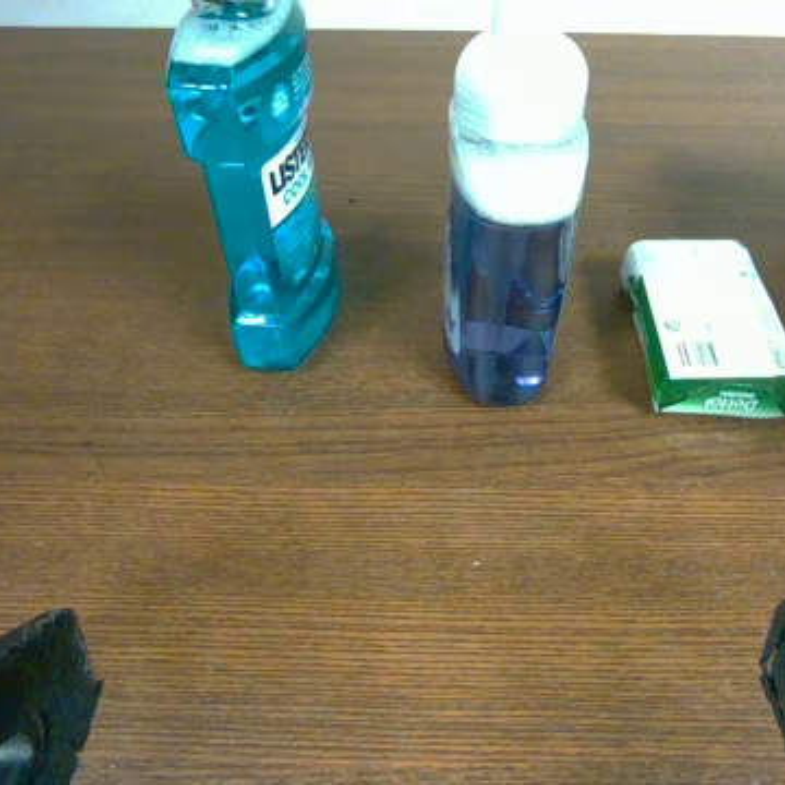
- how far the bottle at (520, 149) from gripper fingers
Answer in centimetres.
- 16.4 centimetres.
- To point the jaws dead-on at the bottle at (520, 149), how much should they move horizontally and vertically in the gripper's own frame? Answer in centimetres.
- 2.5 centimetres right, 4.4 centimetres up.
